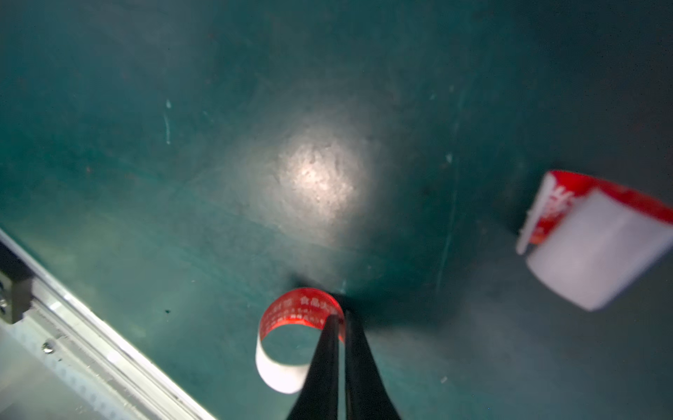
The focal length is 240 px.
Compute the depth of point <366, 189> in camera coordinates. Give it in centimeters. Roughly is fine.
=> 8 cm
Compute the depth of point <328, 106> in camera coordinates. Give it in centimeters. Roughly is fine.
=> 7 cm
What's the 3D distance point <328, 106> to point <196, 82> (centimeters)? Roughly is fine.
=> 5 cm
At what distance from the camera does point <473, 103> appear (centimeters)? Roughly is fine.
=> 6 cm
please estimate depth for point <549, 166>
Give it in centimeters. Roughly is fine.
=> 6 cm
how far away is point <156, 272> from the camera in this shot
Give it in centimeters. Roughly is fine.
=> 13 cm
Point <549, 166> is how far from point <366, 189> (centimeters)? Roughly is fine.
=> 5 cm
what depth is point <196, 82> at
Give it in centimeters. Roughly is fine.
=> 8 cm
